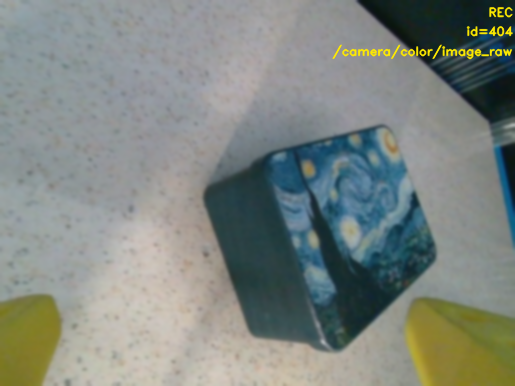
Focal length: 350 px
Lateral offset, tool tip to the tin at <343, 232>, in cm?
7.6 cm to the right.

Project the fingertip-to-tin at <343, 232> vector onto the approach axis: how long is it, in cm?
13.3 cm.

